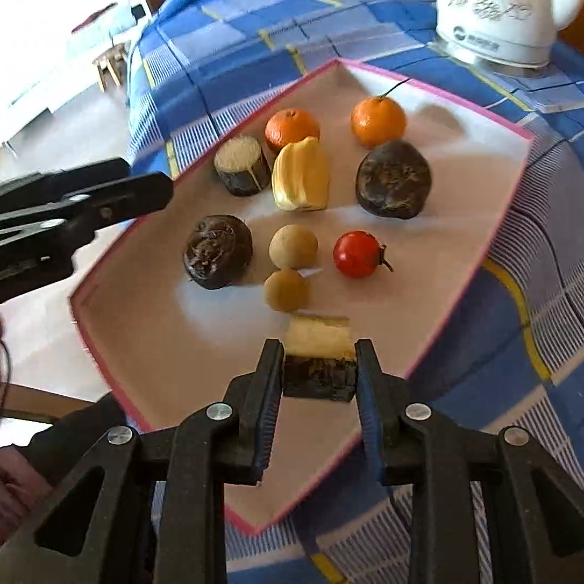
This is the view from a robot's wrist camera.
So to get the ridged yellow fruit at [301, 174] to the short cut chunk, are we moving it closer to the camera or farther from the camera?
closer
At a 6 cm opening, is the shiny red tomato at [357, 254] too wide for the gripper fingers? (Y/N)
N
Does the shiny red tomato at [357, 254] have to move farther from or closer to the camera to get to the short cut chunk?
closer
